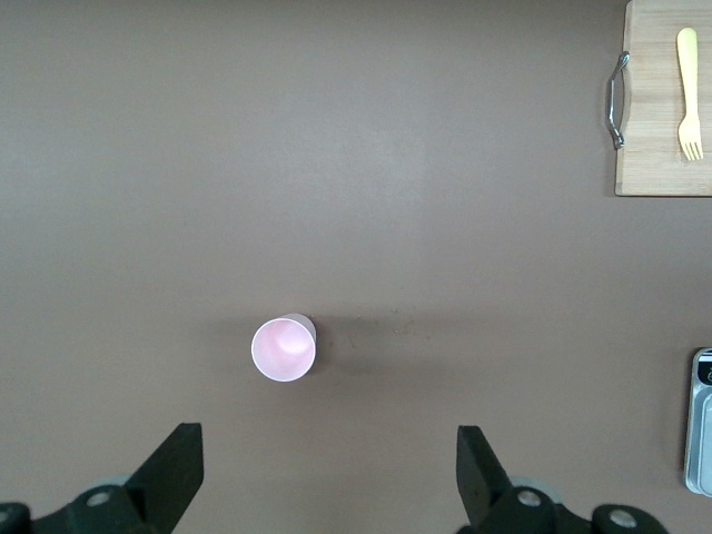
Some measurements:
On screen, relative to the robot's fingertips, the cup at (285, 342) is higher.
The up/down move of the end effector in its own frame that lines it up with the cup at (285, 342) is 7 cm down.
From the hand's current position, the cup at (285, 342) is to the left.
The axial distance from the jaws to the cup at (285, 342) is 42 cm.
